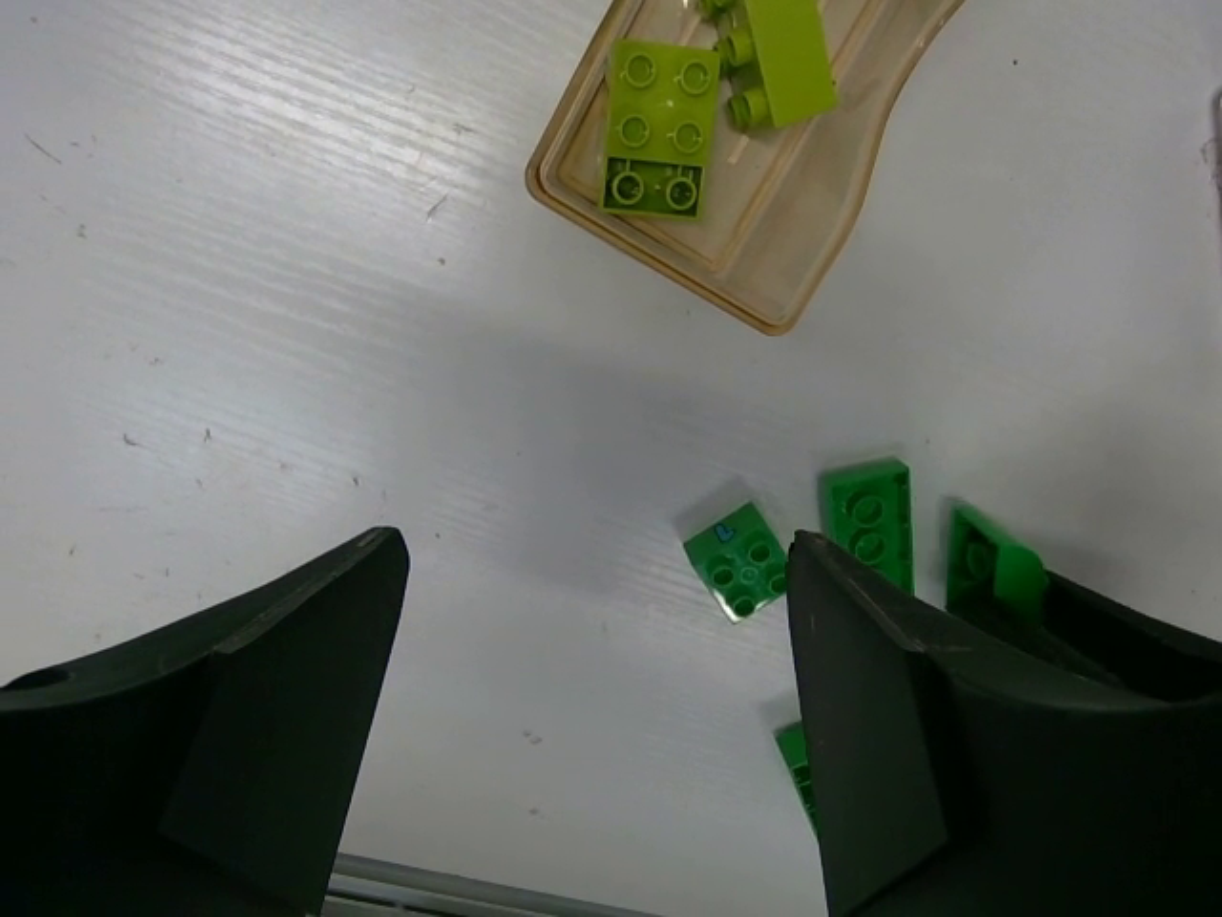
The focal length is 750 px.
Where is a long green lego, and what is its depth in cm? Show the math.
Location: (990, 564)
Opposite edges: (948, 557), (1042, 570)
Size in the image = √((1042 - 948)² + (570 - 557)²) = 95 px
Actual size ≈ 3.6 cm
Distance = focal length · actual size / size in the image = 750 · 3.6 / 95 = 28.4 cm
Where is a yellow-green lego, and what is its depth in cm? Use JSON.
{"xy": [774, 42], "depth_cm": 20.4}
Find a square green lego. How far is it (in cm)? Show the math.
Location: (736, 554)
Opposite edges: (716, 524), (768, 602)
Size in the image = √((768 - 716)² + (602 - 524)²) = 94 px
Actual size ≈ 3.5 cm
Distance = focal length · actual size / size in the image = 750 · 3.5 / 94 = 27.9 cm
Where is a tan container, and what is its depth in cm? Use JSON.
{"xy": [783, 190], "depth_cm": 25.0}
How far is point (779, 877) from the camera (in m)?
0.360
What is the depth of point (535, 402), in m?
0.266
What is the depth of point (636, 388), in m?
0.268
